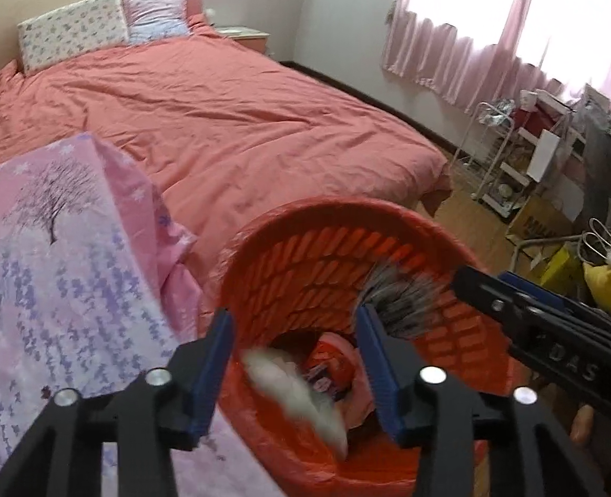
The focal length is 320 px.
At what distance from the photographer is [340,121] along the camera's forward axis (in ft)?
3.44

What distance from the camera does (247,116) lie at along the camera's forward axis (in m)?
0.98

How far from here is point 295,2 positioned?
2.39 m

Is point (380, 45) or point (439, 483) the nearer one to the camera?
point (439, 483)

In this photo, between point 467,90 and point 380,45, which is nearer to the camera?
point 467,90

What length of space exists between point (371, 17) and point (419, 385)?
2.88 m

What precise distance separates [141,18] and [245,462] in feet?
7.43

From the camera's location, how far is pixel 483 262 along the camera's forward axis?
1.46m

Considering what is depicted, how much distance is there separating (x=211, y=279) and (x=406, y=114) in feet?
8.53

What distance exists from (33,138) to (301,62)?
2729 mm

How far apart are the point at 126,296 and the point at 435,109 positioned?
100.46 inches

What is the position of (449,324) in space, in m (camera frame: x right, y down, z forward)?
(0.161, 0.085, 0.328)

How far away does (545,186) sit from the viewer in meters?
1.44

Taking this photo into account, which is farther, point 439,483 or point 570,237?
point 570,237

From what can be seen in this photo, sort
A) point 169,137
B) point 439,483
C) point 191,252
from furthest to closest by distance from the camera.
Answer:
point 169,137
point 191,252
point 439,483

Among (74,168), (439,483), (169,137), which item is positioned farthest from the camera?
(169,137)

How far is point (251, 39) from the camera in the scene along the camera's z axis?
79.11 inches

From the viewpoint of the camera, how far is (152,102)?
0.98m

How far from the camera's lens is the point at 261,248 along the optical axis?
0.30 meters

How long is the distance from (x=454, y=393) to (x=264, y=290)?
0.29 meters

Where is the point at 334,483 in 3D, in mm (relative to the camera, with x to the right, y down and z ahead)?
(18, 136, 151)

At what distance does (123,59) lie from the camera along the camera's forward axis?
4.186ft

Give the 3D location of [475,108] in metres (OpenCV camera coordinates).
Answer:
(1.186, -0.952, 1.859)
